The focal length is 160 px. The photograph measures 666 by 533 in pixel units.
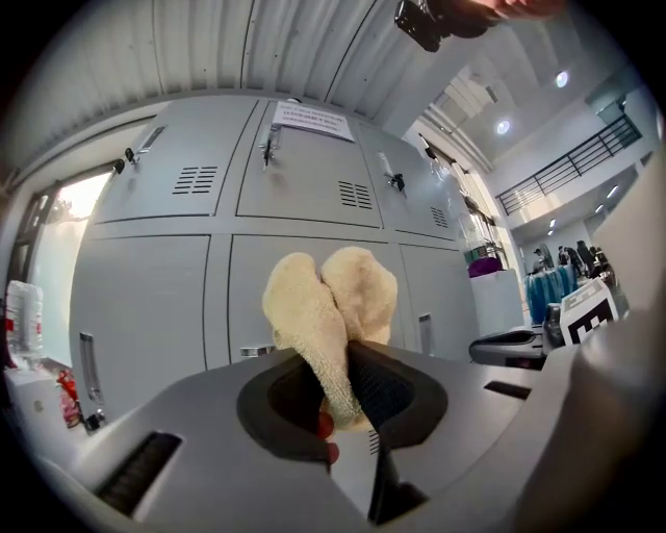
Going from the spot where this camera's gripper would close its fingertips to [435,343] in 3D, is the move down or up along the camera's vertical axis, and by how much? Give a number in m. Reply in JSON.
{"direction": "down", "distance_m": 0.103}

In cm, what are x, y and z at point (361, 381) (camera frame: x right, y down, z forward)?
(1.6, 6.8, 7.9)

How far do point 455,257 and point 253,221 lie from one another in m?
0.490

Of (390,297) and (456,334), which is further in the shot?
(456,334)

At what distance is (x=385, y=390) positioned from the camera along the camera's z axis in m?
0.063

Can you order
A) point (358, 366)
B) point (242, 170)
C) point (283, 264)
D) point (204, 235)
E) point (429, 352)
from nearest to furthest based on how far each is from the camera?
point (358, 366) < point (283, 264) < point (204, 235) < point (242, 170) < point (429, 352)

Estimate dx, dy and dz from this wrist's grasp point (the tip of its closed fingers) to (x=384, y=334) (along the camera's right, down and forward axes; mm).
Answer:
(32, 1, 6)

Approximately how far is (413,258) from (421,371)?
11.29 inches

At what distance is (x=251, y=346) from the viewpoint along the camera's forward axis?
0.162 m

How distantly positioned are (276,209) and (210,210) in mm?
97

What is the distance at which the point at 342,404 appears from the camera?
0.250 ft

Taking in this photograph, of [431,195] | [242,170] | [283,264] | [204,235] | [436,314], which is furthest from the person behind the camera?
[431,195]

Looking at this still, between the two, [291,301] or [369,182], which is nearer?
[291,301]

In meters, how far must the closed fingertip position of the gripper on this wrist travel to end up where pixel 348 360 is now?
0.021

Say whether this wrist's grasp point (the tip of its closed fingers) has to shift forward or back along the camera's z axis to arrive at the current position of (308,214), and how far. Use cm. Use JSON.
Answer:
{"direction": "forward", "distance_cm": 13.0}

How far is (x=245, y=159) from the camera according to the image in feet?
0.738

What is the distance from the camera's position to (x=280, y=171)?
245mm

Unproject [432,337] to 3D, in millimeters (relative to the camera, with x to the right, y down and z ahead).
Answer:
(195, 143, 270)

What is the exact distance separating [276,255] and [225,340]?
12.4cm

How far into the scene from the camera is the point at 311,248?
0.741ft

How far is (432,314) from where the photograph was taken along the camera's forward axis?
28.5cm

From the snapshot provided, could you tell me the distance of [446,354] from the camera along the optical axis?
0.276 m

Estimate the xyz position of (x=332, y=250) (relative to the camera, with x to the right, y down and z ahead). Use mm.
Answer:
(-4, -24, 238)

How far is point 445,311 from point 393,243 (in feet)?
0.661

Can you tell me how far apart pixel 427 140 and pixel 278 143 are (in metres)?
4.873

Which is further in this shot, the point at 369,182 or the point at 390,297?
the point at 369,182

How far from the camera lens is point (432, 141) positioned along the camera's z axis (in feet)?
10.270
